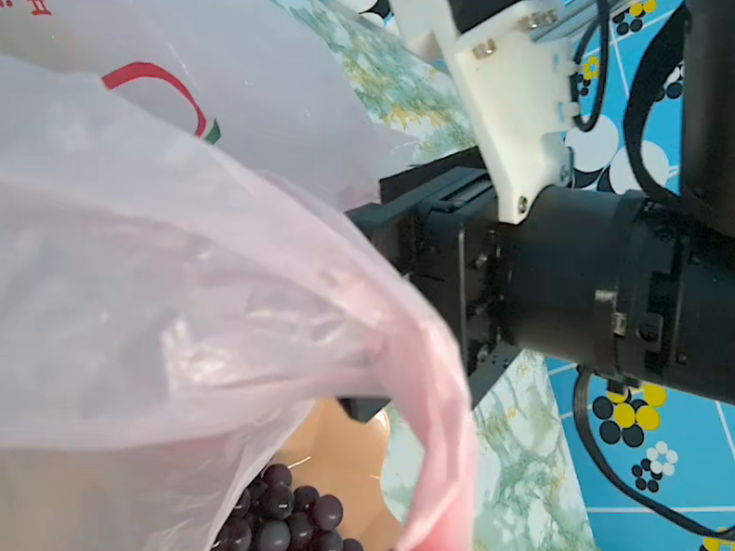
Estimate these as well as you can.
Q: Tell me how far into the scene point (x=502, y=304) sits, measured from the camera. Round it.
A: Somewhere near 20 cm.
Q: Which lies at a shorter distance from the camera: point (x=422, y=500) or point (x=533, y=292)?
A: Point (x=422, y=500), by the look of it.
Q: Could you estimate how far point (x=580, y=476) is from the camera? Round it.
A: I'd estimate 81 cm.
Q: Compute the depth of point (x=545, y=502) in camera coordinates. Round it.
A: Somewhere near 70 cm.
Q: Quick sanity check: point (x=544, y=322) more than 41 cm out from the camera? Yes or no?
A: no
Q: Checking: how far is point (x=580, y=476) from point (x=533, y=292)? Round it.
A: Roughly 70 cm.
